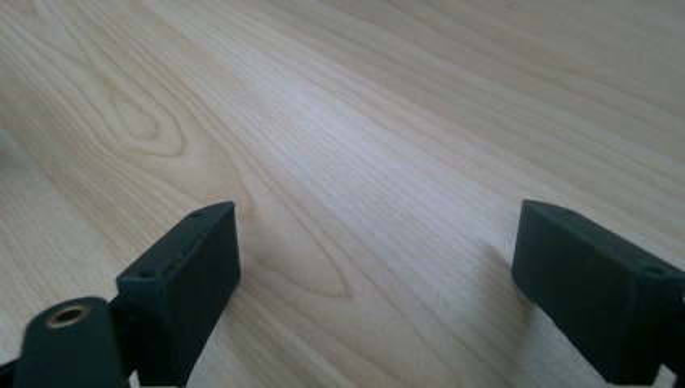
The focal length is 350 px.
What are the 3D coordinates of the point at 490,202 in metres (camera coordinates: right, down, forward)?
(0.048, 0.003, 0.113)

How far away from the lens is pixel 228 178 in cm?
11.9

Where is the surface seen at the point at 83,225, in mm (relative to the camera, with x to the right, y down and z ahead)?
(-82, 10, 111)

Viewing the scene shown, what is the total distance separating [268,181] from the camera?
0.387 feet

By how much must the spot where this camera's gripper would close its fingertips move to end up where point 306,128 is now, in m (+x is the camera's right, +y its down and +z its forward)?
(-0.022, -0.031, 0.017)

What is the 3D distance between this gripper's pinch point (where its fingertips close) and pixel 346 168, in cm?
1.9

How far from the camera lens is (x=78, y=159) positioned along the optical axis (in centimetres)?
12.4

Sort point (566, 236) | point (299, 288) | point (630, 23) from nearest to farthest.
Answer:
1. point (566, 236)
2. point (299, 288)
3. point (630, 23)

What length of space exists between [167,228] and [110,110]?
61mm

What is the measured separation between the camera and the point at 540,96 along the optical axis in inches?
5.36

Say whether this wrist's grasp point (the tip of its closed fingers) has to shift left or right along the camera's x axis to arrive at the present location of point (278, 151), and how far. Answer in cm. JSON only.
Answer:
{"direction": "left", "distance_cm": 3.1}

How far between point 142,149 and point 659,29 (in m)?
0.221

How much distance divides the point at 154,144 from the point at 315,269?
2.98 inches

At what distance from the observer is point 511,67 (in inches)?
5.68

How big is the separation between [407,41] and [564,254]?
0.115m

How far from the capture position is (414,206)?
0.113m

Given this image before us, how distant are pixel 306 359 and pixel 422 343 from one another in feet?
0.101

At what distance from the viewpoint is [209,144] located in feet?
0.414

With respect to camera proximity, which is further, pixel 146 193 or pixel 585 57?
pixel 585 57

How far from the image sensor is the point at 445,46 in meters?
0.151

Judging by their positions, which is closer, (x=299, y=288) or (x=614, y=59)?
(x=299, y=288)

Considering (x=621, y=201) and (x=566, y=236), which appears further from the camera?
(x=621, y=201)

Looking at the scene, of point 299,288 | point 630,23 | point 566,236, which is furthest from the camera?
point 630,23

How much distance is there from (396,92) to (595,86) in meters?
0.079

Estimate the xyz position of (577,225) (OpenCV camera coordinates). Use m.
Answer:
(0.048, 0.006, 0.071)

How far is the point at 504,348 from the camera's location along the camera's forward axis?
0.302 ft

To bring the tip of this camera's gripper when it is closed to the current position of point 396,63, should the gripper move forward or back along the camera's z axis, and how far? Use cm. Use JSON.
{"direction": "forward", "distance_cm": 3.3}
